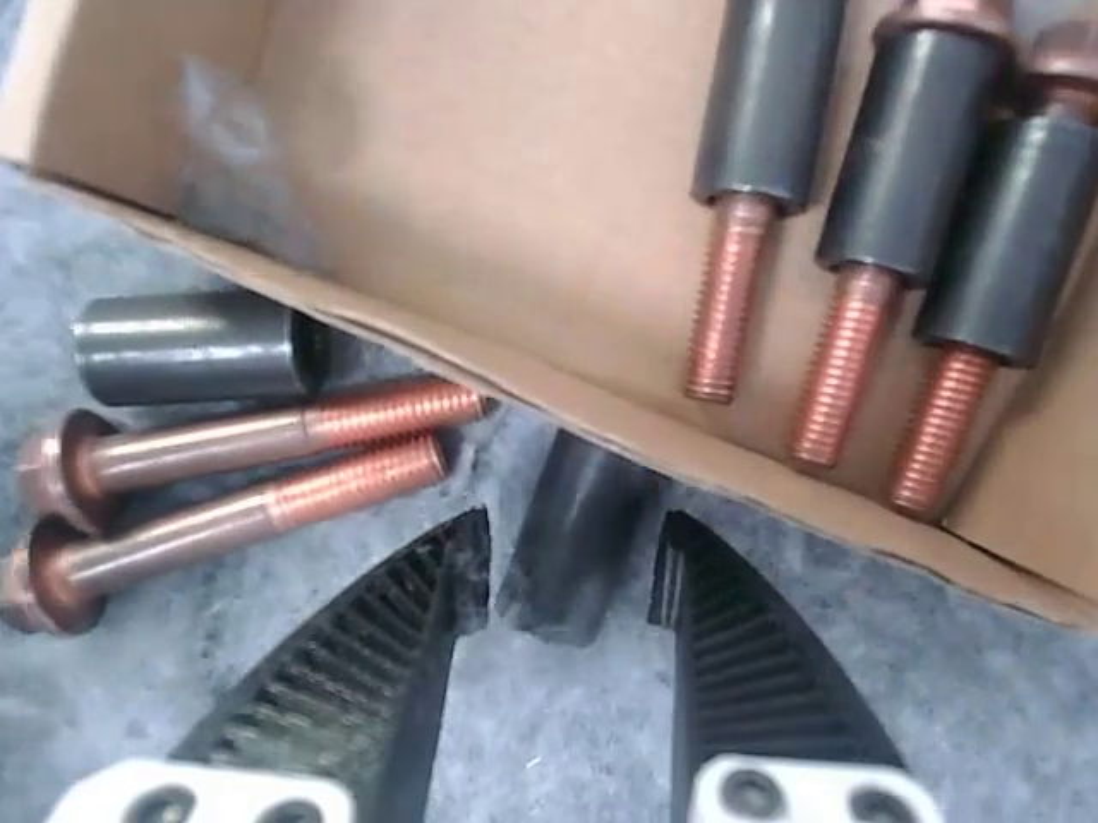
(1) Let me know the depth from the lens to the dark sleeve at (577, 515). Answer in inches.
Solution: Approximately 5.3 inches
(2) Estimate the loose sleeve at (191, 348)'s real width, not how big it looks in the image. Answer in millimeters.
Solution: Approximately 19 millimeters
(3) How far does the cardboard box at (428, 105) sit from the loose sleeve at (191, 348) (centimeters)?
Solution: Approximately 5.9 centimeters
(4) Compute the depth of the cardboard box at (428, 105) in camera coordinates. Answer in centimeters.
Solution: Approximately 13.9 centimeters
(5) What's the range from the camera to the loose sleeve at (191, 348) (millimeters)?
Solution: Approximately 131 millimeters
